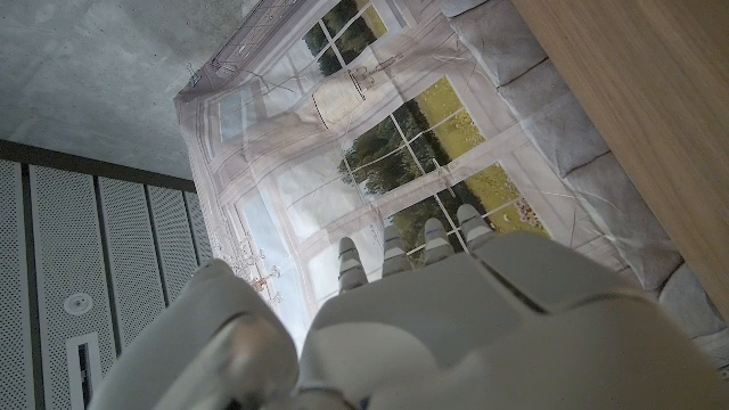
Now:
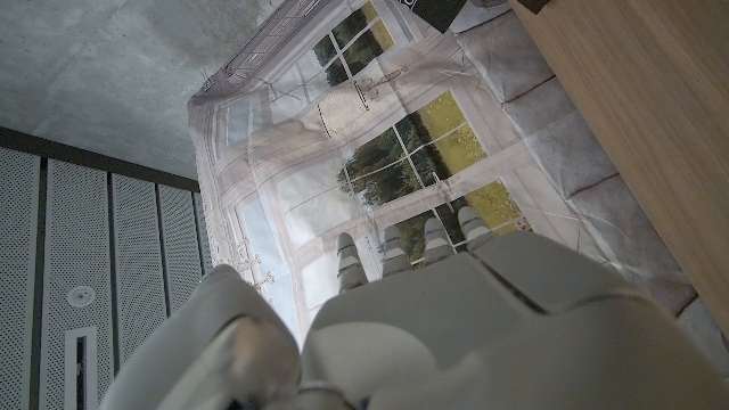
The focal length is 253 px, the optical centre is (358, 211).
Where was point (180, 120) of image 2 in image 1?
[166, 117]
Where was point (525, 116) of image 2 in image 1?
[521, 99]
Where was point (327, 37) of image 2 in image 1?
[317, 25]
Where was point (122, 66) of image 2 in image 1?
[102, 63]
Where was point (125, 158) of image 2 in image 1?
[111, 160]
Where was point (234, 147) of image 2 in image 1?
[229, 143]
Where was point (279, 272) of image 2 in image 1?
[285, 266]
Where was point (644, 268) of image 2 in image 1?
[635, 238]
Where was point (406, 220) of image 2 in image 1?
[408, 207]
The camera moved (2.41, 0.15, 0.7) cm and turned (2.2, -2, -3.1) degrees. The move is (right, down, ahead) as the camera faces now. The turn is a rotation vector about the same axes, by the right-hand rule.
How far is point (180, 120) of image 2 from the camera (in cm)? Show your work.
Match in image 1: (166, 117)
Lens distortion: small, but non-square pixels can throw off triangulation
Depth ≈ 114.9 cm
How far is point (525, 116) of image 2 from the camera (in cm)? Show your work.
Match in image 1: (521, 99)
Lens distortion: small, but non-square pixels can throw off triangulation
Depth ≈ 45.1 cm
